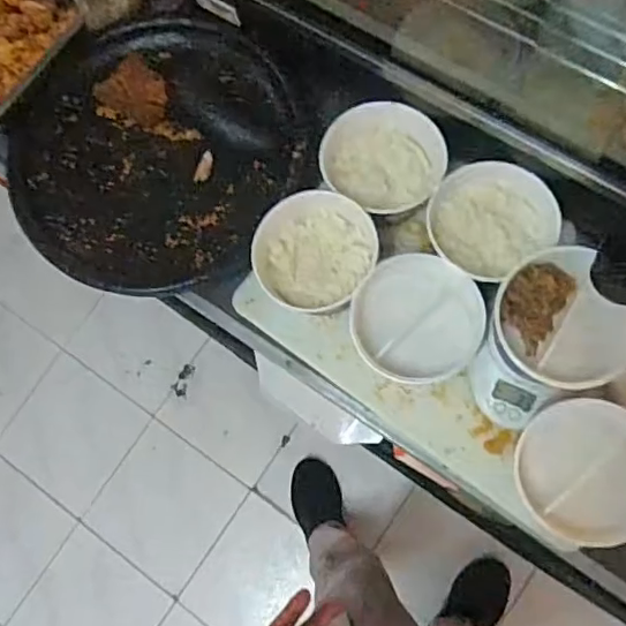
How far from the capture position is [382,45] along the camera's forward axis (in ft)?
2.340

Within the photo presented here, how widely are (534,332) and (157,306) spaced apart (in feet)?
3.701

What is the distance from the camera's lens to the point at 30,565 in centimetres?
151.1

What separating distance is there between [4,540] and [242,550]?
611 mm

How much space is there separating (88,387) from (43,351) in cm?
15.0

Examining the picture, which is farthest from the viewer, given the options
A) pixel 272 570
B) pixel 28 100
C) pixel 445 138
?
pixel 272 570

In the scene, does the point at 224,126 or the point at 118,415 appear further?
the point at 118,415

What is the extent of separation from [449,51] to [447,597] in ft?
3.560

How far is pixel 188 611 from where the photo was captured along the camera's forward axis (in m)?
1.397

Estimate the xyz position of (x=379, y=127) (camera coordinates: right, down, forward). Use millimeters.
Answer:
(72, -200, 709)

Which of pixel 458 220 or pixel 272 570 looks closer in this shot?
pixel 458 220

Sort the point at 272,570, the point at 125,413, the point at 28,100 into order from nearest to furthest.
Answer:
1. the point at 28,100
2. the point at 272,570
3. the point at 125,413

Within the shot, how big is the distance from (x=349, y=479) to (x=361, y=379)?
0.780 m

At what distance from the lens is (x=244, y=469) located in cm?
145.9

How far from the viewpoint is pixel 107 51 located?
2.554 ft

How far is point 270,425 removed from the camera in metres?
1.459

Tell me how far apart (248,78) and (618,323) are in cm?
48.2

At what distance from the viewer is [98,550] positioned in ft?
4.880

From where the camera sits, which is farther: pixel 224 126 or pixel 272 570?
pixel 272 570

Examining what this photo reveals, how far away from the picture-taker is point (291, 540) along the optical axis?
1411 millimetres

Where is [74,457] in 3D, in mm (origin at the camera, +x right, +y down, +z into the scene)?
(-585, 354, 1550)

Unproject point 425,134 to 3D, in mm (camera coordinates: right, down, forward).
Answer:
(120, -190, 701)

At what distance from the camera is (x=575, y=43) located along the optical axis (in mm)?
613
